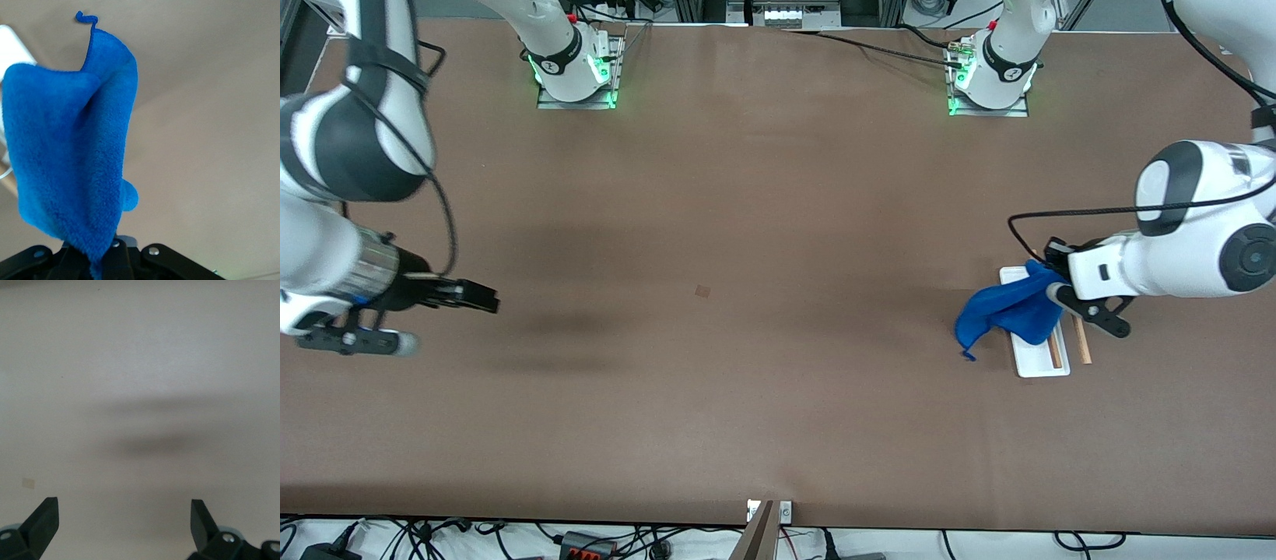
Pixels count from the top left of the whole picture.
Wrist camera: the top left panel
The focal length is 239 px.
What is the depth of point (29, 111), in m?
0.140
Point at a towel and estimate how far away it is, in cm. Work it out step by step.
Pixel: (69, 144)
Edge pixels: (8, 146), (125, 145)
Size in the image = √((125 - 8)² + (146 - 145)²) = 117 px
Physical size ≈ 6.7 cm
Depth = focal length · physical size / size in the image = 239 · 6.7 / 117 = 13.7 cm
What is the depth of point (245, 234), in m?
0.534
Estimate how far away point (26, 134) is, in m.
0.131
